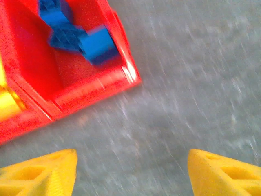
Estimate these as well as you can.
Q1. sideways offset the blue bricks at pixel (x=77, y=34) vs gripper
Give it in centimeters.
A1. Approximately 7.8 cm left.

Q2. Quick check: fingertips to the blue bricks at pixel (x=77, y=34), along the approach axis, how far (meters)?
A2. Looks like 0.171 m.

